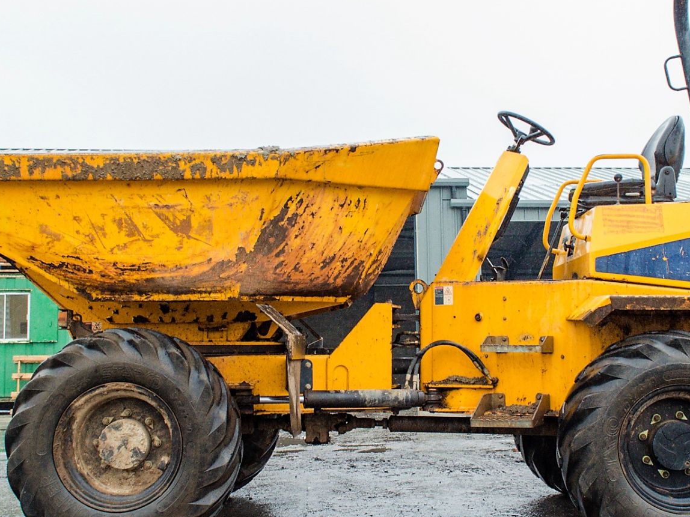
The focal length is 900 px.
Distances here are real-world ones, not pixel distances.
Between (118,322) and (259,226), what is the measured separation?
126cm

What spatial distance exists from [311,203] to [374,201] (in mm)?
406

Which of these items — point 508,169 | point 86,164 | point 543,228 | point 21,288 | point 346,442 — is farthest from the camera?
point 21,288

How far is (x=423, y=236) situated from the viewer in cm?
1720

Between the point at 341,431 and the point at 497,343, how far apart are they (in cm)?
113

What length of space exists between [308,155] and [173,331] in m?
1.55

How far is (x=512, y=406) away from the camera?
17.4 ft

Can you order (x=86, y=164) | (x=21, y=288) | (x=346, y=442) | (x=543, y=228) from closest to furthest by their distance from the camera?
(x=86, y=164) < (x=543, y=228) < (x=346, y=442) < (x=21, y=288)

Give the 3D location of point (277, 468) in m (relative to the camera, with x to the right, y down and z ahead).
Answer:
(-0.61, 1.89, 8.18)

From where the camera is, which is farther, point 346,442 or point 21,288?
point 21,288

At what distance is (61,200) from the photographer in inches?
192

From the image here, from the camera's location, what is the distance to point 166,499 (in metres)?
4.78

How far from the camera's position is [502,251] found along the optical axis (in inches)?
267

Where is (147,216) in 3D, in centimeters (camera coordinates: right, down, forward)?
(-107, -23, 490)

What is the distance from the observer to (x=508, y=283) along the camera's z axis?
538cm

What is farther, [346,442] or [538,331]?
[346,442]

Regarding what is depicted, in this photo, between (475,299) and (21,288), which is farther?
(21,288)

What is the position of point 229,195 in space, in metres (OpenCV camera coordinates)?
(-0.62, -0.34, 4.87)

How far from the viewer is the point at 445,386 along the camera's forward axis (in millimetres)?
5386

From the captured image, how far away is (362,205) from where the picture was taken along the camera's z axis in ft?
16.8

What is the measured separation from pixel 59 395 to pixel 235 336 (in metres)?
1.16

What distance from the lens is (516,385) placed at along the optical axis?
209 inches

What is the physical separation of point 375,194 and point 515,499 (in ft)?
8.75
